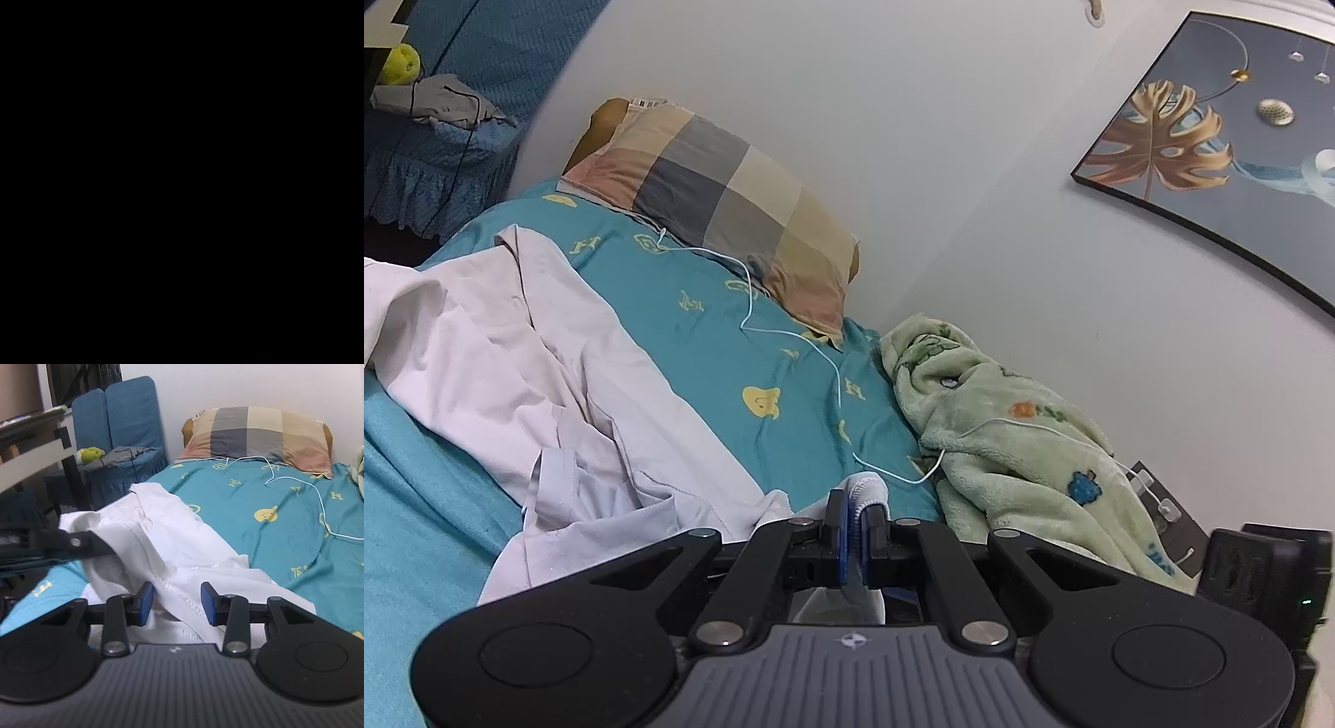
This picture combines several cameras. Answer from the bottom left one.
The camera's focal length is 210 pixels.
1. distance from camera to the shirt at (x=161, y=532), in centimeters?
about 37.7 cm
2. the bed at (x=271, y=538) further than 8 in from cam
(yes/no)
yes
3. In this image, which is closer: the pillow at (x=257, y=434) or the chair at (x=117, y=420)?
the pillow
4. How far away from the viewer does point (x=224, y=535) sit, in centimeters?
about 41.6 cm
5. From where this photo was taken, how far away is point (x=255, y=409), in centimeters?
about 84.7 cm
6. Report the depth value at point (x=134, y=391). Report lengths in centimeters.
about 107.3 cm
